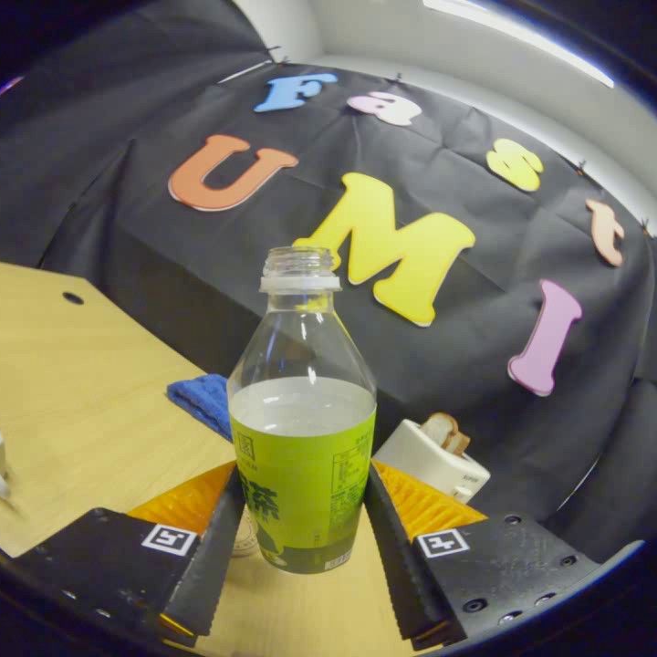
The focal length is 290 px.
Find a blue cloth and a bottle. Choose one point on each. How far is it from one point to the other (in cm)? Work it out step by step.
Blue cloth: pixel (200, 402), depth ≈ 41.0 cm
Bottle: pixel (301, 386), depth ≈ 10.2 cm
Difference in the image plane ≈ 18.8 cm
Depth difference = 41.0 − 10.2 = 30.8 cm
Total distance = √(difference in the image plane² + depth difference²) = √(18.8² + 30.8²) = 36.1 cm
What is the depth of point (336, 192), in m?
0.661
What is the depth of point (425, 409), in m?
0.566
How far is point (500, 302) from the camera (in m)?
0.575
